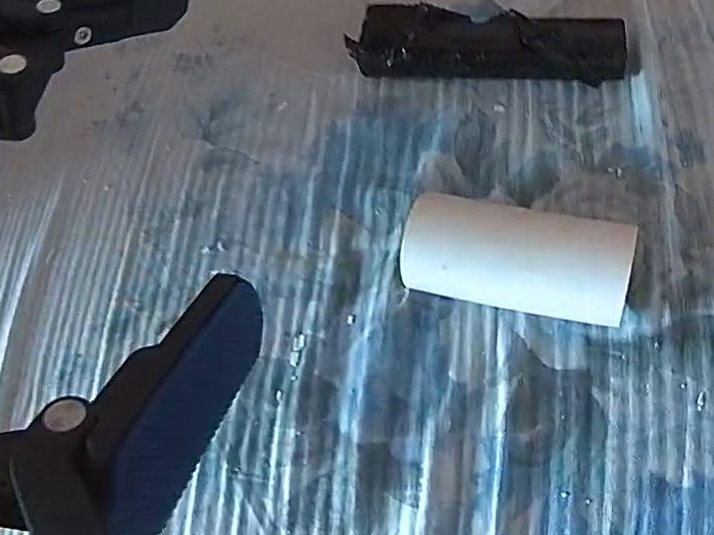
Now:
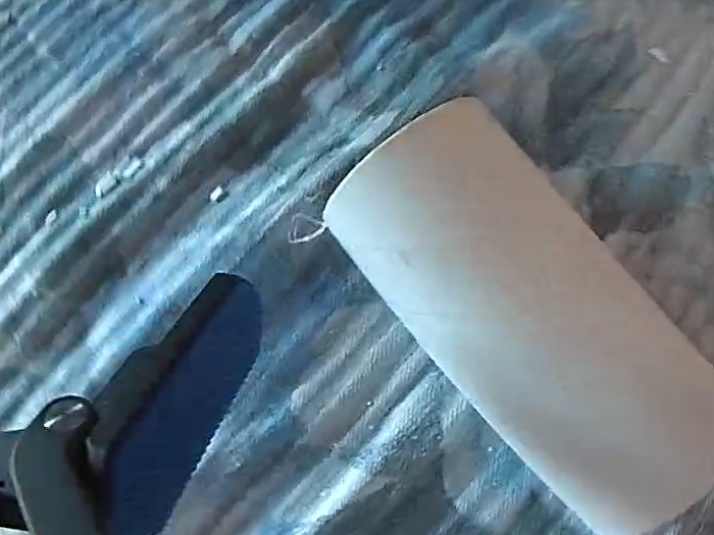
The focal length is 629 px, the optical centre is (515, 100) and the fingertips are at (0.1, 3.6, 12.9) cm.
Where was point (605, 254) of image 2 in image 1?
[536, 212]
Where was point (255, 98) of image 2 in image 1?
[333, 266]
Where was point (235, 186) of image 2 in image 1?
[355, 309]
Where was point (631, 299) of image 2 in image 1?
[562, 220]
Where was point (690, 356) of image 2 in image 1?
[608, 225]
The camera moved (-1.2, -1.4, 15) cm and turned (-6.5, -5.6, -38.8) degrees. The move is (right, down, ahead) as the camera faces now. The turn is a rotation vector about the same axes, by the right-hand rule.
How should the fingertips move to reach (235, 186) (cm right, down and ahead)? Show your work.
Same point in image 1: (355, 309)
Lens distortion: significant, but it mostly cancels in the depth
With the camera's turn undone = (355, 309) rotated by (6.5, 5.6, 38.8) degrees = (349, 114)
Disparity in x = 349 − 235 = 114 px
Pixels from centre = 349 − 515 = -166 px
Depth = (focal length × move right − pixels from centre × move ahead) / disparity = (629 × (-1.2) − (-166) × 15) / 114 = (-754.8 − (-2490)) / 114 = 1735.2 / 114 = 15.2 cm
Right of the camera ≈ -7.4 cm
Down from the camera ≈ 2.3 cm
Offset = (right, down, depth) − fingertips = (-7.4, 2.3, 15.2) − (0.1, 3.6, 12.9) = (-7.5, -1.3, 2.3) cm
Between the fingers? no
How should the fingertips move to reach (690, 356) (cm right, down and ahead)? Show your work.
Same point in image 1: (608, 225)
Lens distortion: too large to triangulate
Depth by eye ≈ 12.4 cm
Right of the camera ≈ 3.8 cm
Down from the camera ≈ 5.5 cm
Offset = (right, down, depth) − fingertips = (3.8, 5.5, 12.4) − (0.1, 3.6, 12.9) = (3.7, 1.9, -0.5) cm
Between the fingers? maybe
